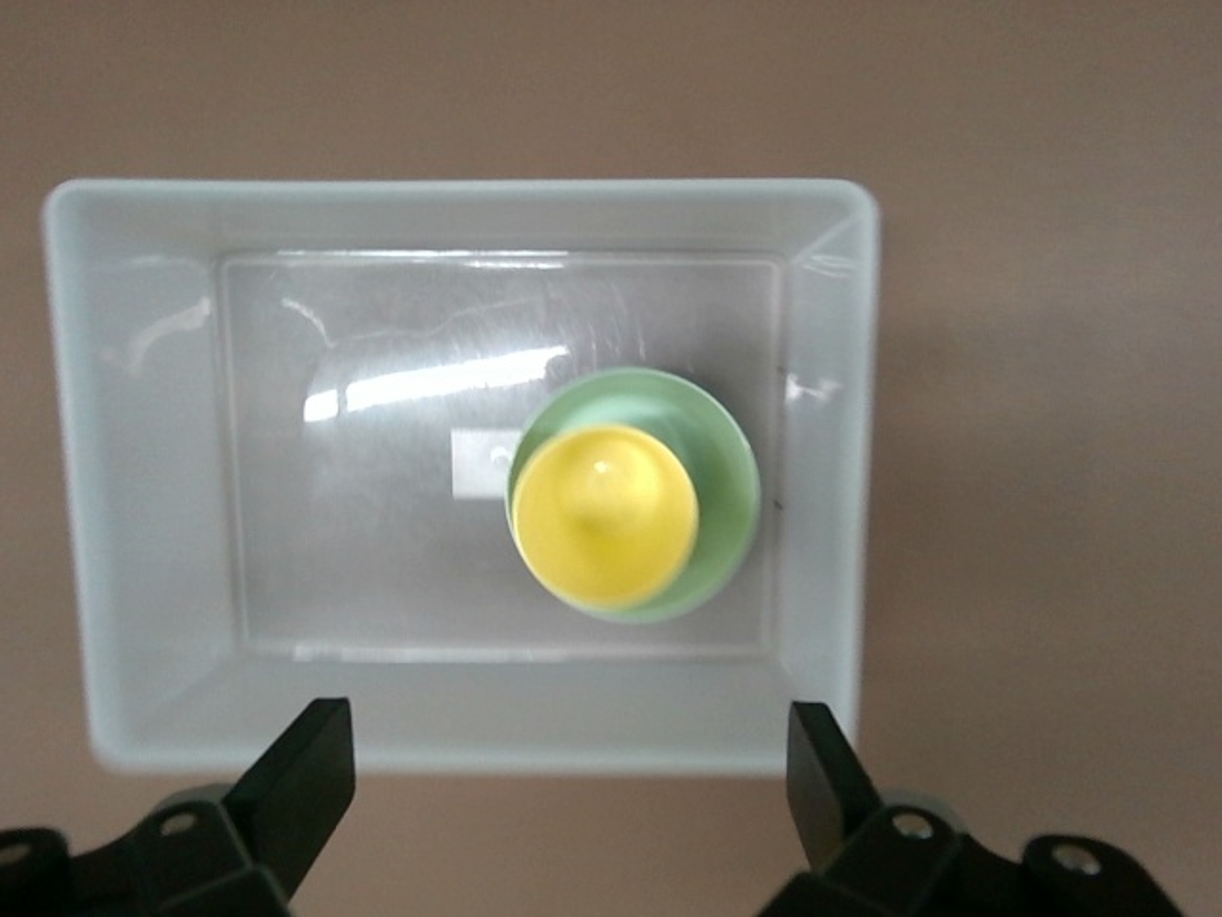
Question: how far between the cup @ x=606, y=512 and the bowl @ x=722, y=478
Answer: 6.7 cm

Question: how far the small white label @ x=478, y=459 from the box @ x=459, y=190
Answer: 15.2 cm

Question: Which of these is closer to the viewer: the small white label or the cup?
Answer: the cup

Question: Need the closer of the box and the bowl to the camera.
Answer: the box

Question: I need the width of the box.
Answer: 32.2 cm

